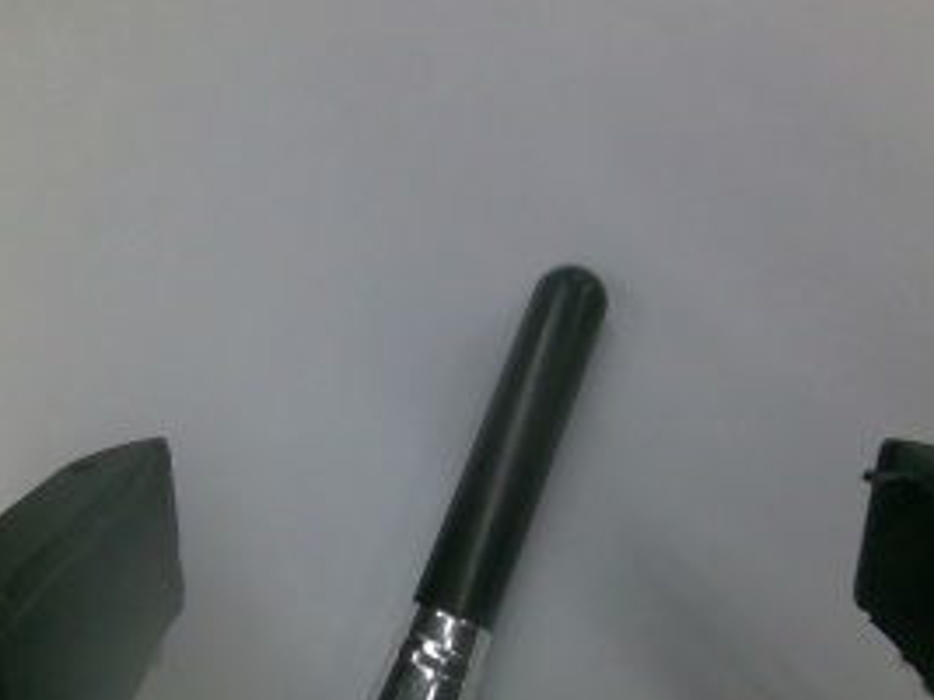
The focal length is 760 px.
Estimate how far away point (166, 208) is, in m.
0.198
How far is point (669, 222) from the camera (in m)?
0.175
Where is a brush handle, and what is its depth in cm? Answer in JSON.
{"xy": [519, 453], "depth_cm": 15.1}
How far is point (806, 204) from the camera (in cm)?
17.2
